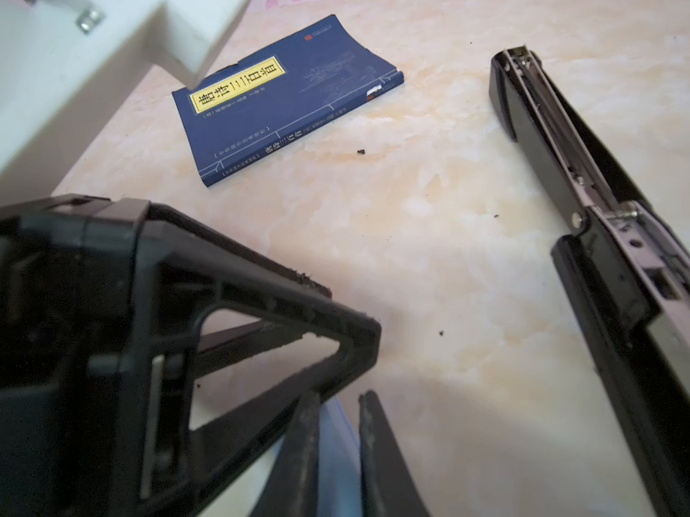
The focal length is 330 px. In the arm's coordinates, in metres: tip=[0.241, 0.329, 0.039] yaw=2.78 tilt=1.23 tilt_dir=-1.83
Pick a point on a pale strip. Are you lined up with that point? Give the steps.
Pale strip: pixel (336, 437)
Spot straight below the gripper: (364, 444)
Offset right in the image ≈ -0.010 m
Offset up in the image ≈ 0.001 m
Image right, in the arm's axes = (cos(yaw), sin(yaw)) = (cos(2.78), sin(2.78)) = (-0.935, 0.354)
Image up, in the arm's axes = (-sin(yaw), cos(yaw)) = (-0.354, -0.935)
Move = offset right · image right + offset up · image up = -0.010 · (-0.935, 0.354) + 0.001 · (-0.354, -0.935) = (0.009, -0.004) m
Goal = tip + move = (0.241, 0.329) + (0.009, -0.004) = (0.250, 0.325) m
Distance to move = √(0.009² + (-0.004)²) = 0.010 m
Lined up (within 0.02 m)? 0.010 < 0.02, so yes
